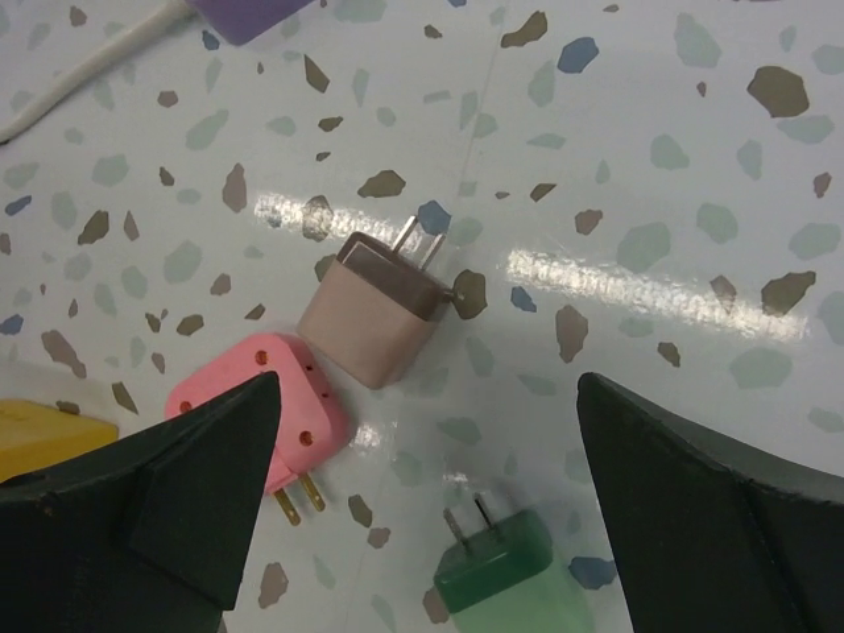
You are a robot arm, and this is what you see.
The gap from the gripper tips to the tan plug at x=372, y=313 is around 4.3 centimeters.
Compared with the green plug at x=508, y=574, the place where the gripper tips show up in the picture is higher.
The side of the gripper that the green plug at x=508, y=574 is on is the right.
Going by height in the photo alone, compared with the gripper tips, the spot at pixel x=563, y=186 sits higher.
